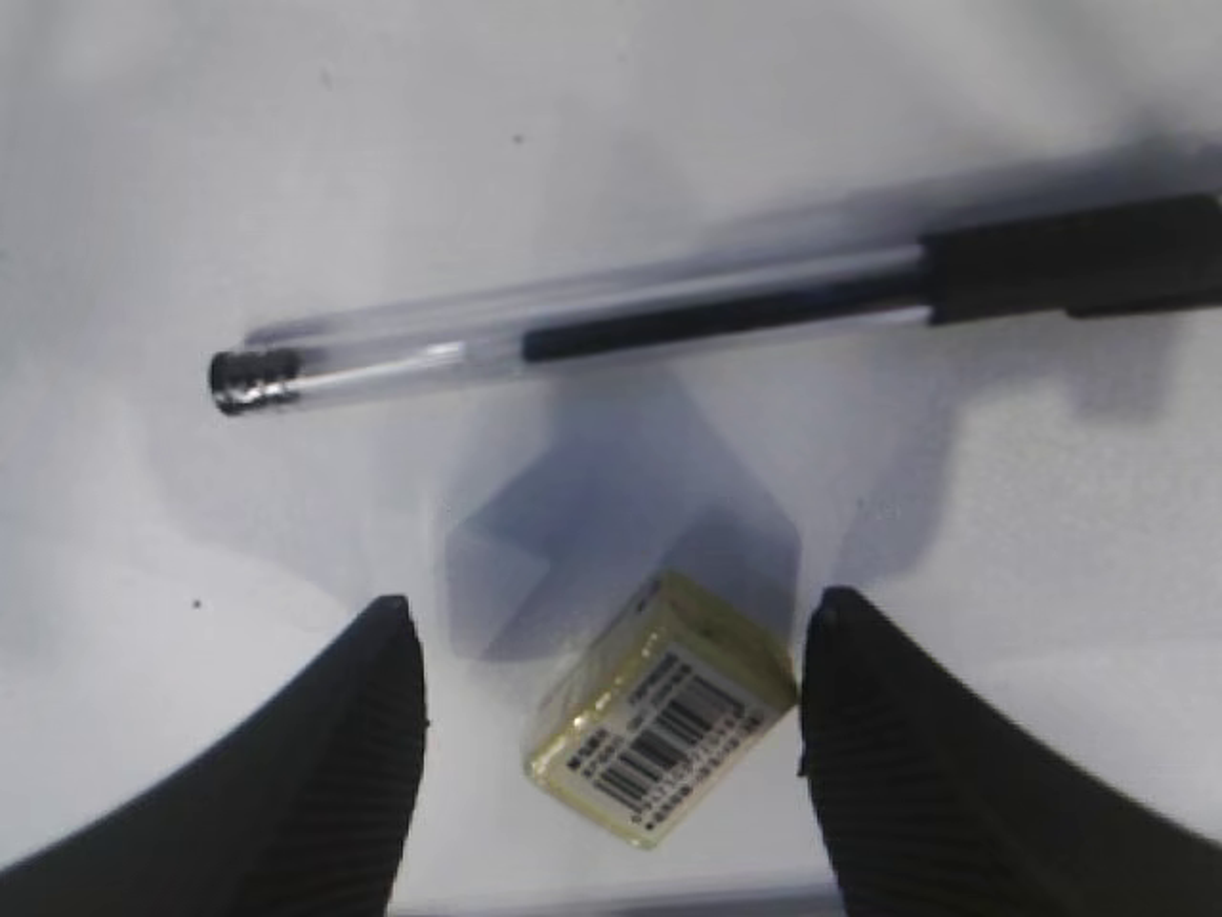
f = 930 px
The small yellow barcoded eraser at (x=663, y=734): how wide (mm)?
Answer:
24
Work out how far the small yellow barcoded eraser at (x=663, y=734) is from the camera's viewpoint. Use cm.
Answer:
12.0
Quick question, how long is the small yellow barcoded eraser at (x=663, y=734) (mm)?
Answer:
35
